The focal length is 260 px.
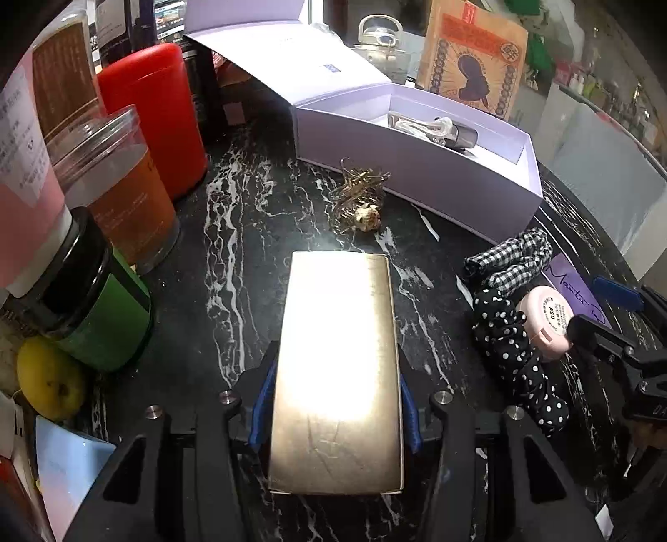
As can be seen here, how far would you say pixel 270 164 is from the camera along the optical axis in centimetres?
23.3

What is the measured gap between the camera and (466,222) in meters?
0.179

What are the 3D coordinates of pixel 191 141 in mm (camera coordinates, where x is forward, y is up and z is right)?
(185, 131, -131)

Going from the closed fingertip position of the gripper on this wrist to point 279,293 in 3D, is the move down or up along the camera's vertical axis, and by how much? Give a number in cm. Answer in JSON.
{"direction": "up", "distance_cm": 2.8}

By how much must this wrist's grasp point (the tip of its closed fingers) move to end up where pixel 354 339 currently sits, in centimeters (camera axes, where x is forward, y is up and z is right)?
(-3.3, 1.3, 0.9)

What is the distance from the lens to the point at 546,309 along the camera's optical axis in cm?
11.6

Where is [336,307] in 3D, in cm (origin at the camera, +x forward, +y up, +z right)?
(10.5, -1.0, 0.1)

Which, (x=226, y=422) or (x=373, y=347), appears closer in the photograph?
(x=226, y=422)

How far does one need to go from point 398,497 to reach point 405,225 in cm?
17.4

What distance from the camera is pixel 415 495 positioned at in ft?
0.273

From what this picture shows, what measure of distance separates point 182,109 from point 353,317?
0.721 ft

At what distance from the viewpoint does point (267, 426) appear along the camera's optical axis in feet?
0.250

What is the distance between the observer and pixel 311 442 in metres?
0.075

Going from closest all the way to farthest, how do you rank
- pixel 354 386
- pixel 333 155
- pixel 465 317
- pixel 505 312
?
pixel 354 386 < pixel 505 312 < pixel 465 317 < pixel 333 155

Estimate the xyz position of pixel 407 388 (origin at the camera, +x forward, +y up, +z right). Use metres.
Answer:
(0.084, -0.038, 0.027)

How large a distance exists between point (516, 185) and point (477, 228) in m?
0.050

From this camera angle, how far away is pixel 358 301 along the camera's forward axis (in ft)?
0.349

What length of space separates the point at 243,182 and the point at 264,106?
191 millimetres

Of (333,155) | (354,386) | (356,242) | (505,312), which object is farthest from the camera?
(333,155)

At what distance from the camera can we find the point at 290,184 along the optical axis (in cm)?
21.1

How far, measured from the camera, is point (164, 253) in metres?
0.159

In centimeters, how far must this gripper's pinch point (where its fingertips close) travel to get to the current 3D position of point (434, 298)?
6.8

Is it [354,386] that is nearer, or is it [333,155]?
[354,386]

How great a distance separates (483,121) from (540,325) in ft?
1.000

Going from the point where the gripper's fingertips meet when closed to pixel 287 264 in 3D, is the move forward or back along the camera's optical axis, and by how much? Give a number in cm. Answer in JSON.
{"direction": "forward", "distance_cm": 2.9}

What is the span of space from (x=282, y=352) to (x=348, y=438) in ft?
0.134
